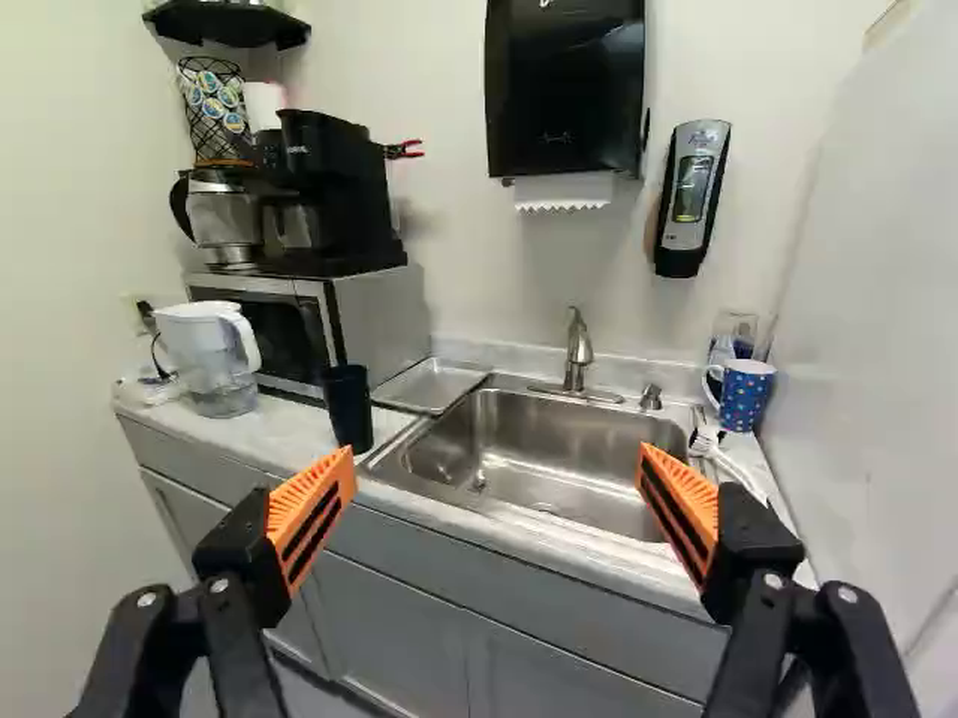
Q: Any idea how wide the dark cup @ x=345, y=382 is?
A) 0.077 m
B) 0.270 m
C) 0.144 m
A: A)
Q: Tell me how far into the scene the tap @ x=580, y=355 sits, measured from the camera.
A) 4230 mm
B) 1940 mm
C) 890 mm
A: C)
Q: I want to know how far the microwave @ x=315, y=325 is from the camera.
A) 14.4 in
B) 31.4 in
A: B)
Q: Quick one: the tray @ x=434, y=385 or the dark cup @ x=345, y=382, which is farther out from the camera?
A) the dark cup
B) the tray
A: B)
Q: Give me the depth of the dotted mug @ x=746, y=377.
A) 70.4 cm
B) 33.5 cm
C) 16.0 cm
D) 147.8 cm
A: A)
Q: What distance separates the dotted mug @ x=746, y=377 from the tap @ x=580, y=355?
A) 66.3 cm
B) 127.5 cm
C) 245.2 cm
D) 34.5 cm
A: D)
